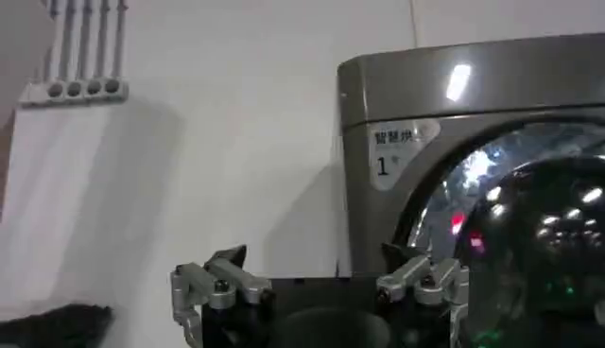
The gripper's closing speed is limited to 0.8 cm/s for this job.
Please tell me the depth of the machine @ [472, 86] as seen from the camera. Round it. 0.6 m
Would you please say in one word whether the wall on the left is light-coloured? Yes
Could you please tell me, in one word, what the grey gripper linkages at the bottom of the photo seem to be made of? Metal
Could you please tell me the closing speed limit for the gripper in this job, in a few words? 0.8 cm/s
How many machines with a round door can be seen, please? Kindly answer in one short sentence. There is one machine with a round door.
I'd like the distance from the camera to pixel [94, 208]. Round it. 1.4 m
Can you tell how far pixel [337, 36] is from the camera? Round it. 1.5 m
